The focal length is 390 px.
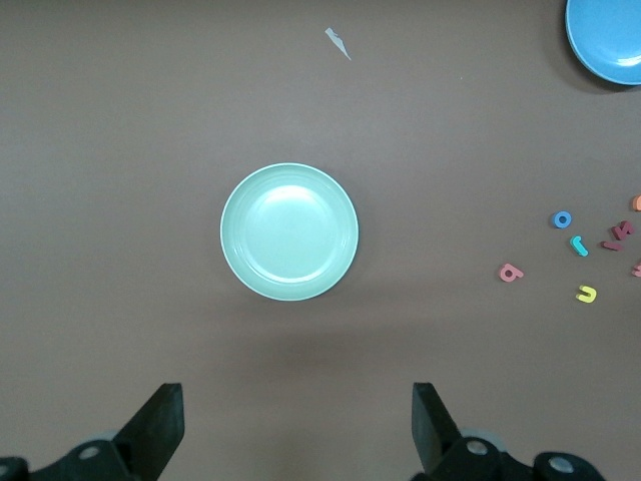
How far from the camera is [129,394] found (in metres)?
0.606

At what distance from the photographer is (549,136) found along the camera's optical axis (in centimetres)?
56.3

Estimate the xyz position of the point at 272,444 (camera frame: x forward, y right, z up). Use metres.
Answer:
(0.613, -0.081, -0.317)

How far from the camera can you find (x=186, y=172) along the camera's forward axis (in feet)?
1.869

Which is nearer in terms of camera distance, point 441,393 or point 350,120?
point 350,120

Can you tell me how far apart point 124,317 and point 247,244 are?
226mm

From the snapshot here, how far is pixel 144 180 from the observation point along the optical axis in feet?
1.874

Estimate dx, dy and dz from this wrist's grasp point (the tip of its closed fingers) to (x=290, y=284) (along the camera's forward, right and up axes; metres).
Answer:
(0.410, -0.038, 0.004)

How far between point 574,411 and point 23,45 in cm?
99.1

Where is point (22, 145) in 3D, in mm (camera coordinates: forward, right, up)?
(567, -444, 146)

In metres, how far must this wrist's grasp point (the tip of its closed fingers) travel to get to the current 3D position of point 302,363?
0.452

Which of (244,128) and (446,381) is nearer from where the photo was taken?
(244,128)

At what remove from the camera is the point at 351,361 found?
1.964 feet

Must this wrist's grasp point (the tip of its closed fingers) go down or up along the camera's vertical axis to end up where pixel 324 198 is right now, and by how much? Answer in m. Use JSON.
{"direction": "up", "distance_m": 0.129}

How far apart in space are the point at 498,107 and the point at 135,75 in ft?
1.727

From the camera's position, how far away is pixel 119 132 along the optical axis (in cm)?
56.4

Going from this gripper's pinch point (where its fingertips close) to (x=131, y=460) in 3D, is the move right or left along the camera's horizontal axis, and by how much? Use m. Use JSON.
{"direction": "left", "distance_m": 0.046}

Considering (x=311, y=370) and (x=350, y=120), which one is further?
(x=311, y=370)

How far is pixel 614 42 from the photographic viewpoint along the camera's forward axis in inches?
21.44

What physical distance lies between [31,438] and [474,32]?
3.004 ft

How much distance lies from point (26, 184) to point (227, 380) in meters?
0.421

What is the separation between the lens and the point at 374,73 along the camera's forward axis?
55.4 centimetres

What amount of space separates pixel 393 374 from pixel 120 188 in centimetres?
49.8

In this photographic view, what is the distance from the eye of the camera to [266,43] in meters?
0.551

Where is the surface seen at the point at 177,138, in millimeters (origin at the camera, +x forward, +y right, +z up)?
(565, -213, 155)
